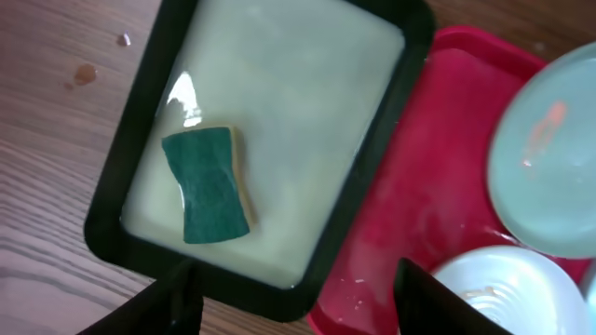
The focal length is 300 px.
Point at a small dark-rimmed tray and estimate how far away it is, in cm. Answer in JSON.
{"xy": [130, 167], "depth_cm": 24.6}
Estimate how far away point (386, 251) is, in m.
0.28
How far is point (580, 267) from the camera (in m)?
0.29
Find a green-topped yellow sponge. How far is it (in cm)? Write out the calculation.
Position in the image: (209, 186)
Edge pixels: (195, 130), (218, 242)
Span in the image = √((218 − 195)² + (242 − 130)²) = 114 px
Actual span ≈ 8.9 cm
Distance from the camera = focal length × actual span ÷ span in the image = 300 × 8.9 ÷ 114 = 23.4 cm
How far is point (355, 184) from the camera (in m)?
0.25
